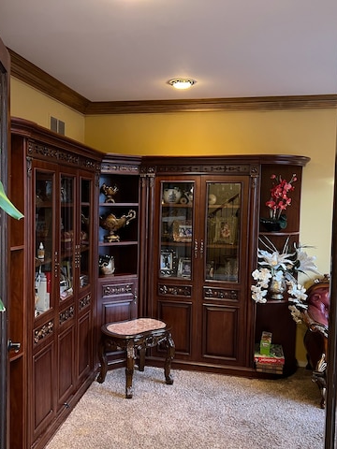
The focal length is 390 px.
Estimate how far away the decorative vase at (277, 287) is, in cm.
362.1
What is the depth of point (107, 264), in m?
3.695
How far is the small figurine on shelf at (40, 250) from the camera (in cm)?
253.5
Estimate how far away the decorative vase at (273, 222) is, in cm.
373.0
